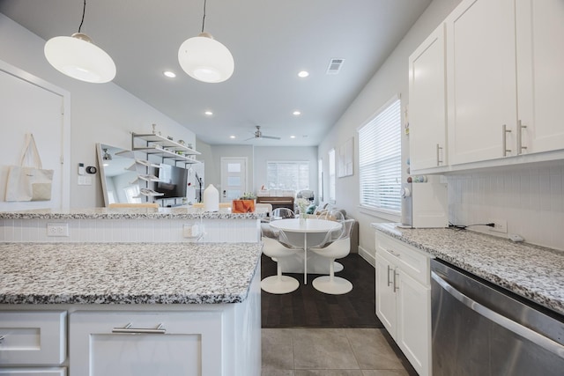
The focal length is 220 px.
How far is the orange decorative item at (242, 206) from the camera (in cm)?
134.5
